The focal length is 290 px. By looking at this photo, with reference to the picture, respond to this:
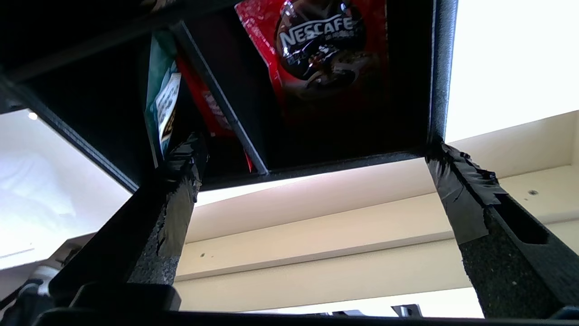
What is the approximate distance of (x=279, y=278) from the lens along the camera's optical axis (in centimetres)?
35.8

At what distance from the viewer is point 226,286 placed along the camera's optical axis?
15.04 inches

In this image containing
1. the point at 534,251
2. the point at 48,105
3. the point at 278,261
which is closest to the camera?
the point at 534,251

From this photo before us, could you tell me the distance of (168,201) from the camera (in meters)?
0.092

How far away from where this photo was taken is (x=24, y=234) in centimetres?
31.0

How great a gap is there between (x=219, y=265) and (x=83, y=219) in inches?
7.19

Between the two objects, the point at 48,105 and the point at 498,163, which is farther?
the point at 498,163

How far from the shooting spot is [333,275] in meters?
0.332

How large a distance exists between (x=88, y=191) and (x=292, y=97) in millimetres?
230

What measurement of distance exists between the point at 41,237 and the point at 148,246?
33.3 centimetres

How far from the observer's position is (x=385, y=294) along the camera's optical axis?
294 millimetres

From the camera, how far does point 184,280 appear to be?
0.424m

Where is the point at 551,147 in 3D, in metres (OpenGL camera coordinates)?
(0.267, 0.016, -0.294)

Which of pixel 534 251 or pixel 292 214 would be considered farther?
pixel 292 214

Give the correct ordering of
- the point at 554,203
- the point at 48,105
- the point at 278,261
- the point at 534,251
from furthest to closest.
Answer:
the point at 278,261
the point at 554,203
the point at 48,105
the point at 534,251

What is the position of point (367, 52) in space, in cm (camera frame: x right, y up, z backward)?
(3.3, 4.8, -12.5)

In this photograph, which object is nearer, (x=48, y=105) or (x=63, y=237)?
(x=48, y=105)

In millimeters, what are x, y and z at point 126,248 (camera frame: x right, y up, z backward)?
(-42, -22, -74)

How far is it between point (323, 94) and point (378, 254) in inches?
9.98

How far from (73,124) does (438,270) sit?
12.55 inches

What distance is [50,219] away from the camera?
291mm

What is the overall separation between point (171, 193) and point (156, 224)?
1.5cm

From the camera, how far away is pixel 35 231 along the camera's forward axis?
0.305 m
